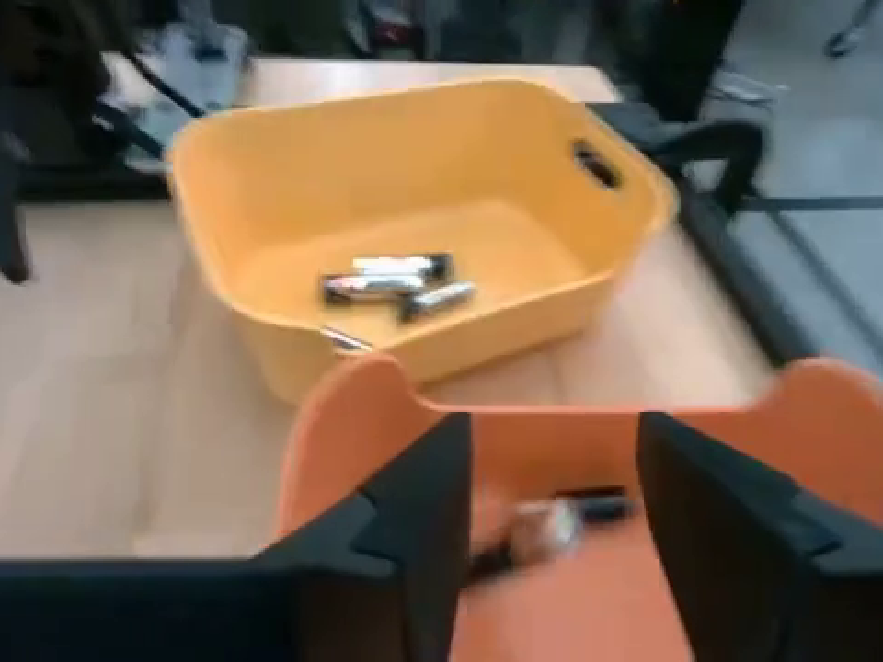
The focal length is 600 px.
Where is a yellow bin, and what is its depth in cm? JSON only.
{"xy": [407, 205], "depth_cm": 35.2}
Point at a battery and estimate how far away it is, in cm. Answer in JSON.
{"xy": [552, 521], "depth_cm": 22.4}
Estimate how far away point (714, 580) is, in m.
0.08
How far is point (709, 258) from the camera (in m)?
0.36
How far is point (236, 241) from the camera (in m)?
0.29
